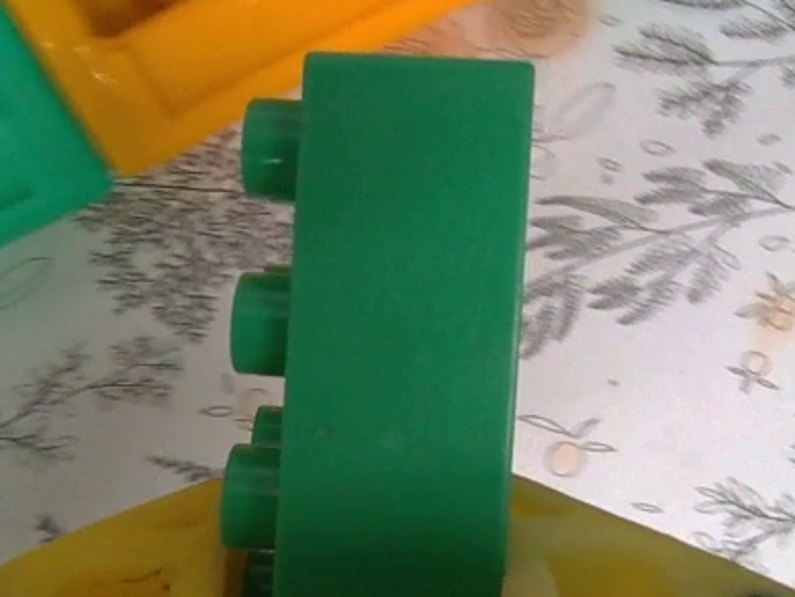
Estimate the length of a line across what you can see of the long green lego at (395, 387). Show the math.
Real span ≈ 1.9 cm
Opposite edges: (287, 381), (513, 395)
Span in pixels = √((513 - 287)² + (395 - 381)²) = 226 px
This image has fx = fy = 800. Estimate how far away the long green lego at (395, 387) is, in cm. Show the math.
Distance from the camera = focal length × real span / span in pixels = 800 × 1.9 / 226 = 6.7 cm
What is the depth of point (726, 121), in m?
0.205
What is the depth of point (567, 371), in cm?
19.1
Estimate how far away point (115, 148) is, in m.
0.168
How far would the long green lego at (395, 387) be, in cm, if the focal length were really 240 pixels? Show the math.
Distance from the camera = focal length × real span / span in pixels = 240 × 1.9 / 226 = 2.0 cm
